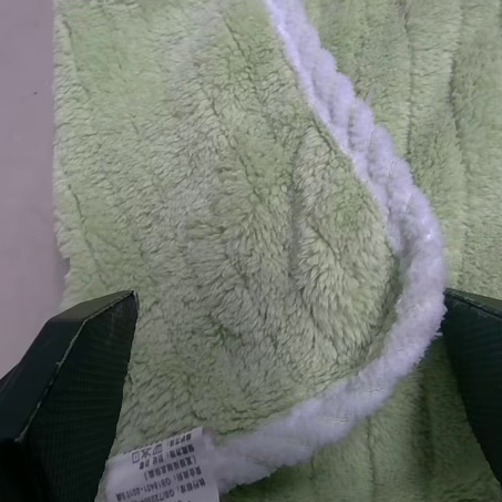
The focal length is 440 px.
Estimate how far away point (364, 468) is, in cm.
8.6
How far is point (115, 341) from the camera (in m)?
0.08
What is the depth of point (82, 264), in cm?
11.1
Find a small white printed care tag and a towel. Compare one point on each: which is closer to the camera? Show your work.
Small white printed care tag: pixel (162, 488), depth ~ 8.3 cm
Towel: pixel (273, 163), depth ~ 10.4 cm
Depths: 8.3 < 10.4
Closer to the camera: small white printed care tag
